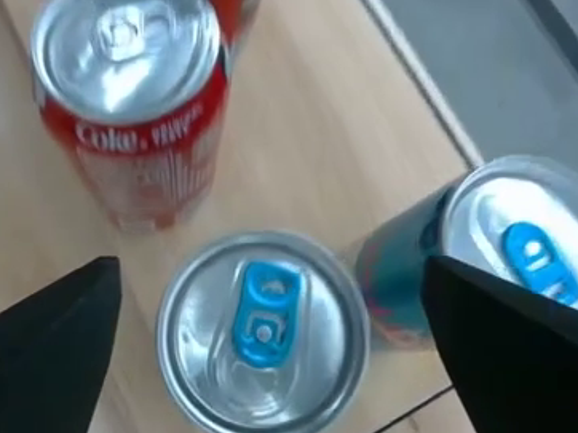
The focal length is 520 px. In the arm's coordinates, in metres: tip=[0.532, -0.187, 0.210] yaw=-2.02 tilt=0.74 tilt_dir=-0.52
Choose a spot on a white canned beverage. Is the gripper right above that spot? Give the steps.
White canned beverage: pixel (264, 323)
Spot straight below the gripper: (272, 298)
Offset right in the picture ≈ -0.002 m
Offset up in the picture ≈ -0.007 m
Picture right, in the arm's axes = (cos(yaw), sin(yaw)) = (cos(-2.02), sin(-2.02)) = (-0.434, -0.901)
Picture up, in the arm's axes = (-sin(yaw), cos(yaw)) = (0.901, -0.434)
Move = offset right × picture right + offset up × picture up = -0.002 × (-0.434, -0.901) + (-0.007) × (0.901, -0.434) = (-0.005, 0.005) m
Target = tip + move = (0.532, -0.187) + (-0.005, 0.005) = (0.527, -0.182) m
Length of the move = √((-0.005)² + 0.005²) = 0.007 m
Lined up (within 0.02 m)? 0.007 < 0.02, so yes
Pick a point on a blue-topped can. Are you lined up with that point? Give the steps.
Blue-topped can: pixel (519, 219)
Spot straight below the gripper: (272, 298)
Offset right in the picture ≈ 0.069 m
Offset up in the picture ≈ 0.022 m
Picture right, in the arm's axes = (cos(yaw), sin(yaw)) = (cos(-2.02), sin(-2.02)) = (-0.434, -0.901)
Picture up, in the arm's axes = (-sin(yaw), cos(yaw)) = (0.901, -0.434)
Move = offset right × picture right + offset up × picture up = 0.069 × (-0.434, -0.901) + 0.022 × (0.901, -0.434) = (-0.010, -0.072) m
Target = tip + move = (0.532, -0.187) + (-0.010, -0.072) = (0.522, -0.259) m
Length of the move = √((-0.010)² + (-0.072)²) = 0.073 m
Lined up (within 0.02 m)? 0.073 ≥ 0.02, so no
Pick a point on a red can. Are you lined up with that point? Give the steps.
Red can: pixel (130, 55)
Spot straight below the gripper: (272, 298)
Offset right in the picture ≈ -0.041 m
Offset up in the picture ≈ 0.070 m
Picture right, in the arm's axes = (cos(yaw), sin(yaw)) = (cos(-2.02), sin(-2.02)) = (-0.434, -0.901)
Picture up, in the arm's axes = (-sin(yaw), cos(yaw)) = (0.901, -0.434)
Move = offset right × picture right + offset up × picture up = -0.041 × (-0.434, -0.901) + 0.070 × (0.901, -0.434) = (0.081, 0.007) m
Target = tip + move = (0.532, -0.187) + (0.081, 0.007) = (0.613, -0.180) m
Length of the move = √(0.081² + 0.007²) = 0.081 m
Lined up (within 0.02 m)? 0.081 ≥ 0.02, so no
